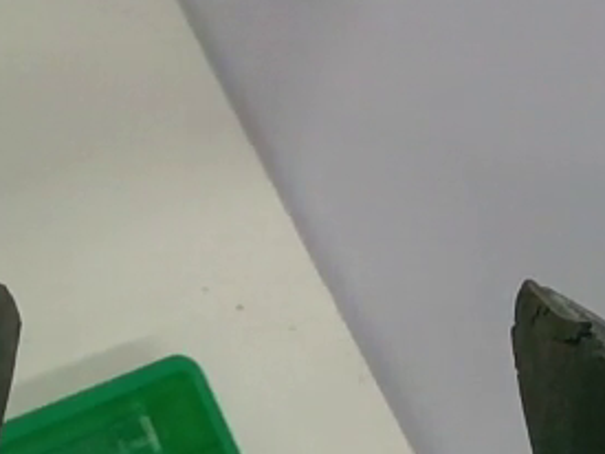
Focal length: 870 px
1. Checking: how far is the spot at pixel (100, 364) from my camera right now?
around 60.3 cm
2. Checking: how far is the spot at pixel (7, 272) from my camera right now?
around 58.7 cm
3. Checking: how far is the spot at pixel (113, 239) from my camera right now?
around 65.7 cm
4. Checking: how far is the spot at pixel (201, 422) from my camera right now?
around 57.5 cm
